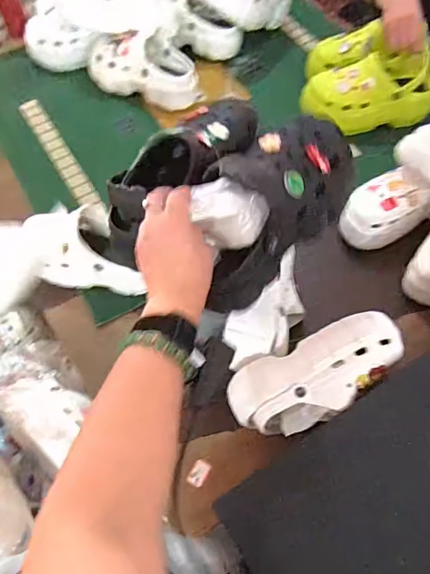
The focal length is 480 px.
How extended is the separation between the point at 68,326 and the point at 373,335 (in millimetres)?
498

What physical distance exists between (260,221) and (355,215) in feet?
1.249

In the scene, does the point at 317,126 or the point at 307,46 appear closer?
the point at 317,126

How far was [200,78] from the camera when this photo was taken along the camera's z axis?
1.127 m

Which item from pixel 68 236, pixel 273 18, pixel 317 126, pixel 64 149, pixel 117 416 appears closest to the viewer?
pixel 117 416

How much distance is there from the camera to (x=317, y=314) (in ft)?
2.711

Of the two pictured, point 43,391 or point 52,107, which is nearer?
point 43,391

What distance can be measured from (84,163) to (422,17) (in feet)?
2.338

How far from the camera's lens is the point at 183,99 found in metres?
1.090

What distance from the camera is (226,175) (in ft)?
1.641

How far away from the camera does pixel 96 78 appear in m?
1.123

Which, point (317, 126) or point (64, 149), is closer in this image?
point (317, 126)

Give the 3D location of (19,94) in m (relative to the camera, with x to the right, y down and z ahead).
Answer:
(-0.445, -0.432, 1.154)

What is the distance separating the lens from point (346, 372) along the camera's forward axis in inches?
25.03

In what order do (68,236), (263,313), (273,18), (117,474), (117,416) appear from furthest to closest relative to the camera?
(273,18) → (68,236) → (263,313) → (117,416) → (117,474)

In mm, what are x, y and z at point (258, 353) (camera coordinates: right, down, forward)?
(65, 101, 704)

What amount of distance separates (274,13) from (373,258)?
664 millimetres

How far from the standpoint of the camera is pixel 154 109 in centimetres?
109.1

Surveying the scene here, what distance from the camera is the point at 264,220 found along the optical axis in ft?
1.681

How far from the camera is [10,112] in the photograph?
1.140 m

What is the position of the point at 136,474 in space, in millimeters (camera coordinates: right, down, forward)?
(-53, 127, 313)

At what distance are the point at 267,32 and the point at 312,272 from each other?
0.669m

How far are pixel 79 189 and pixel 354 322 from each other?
0.611m
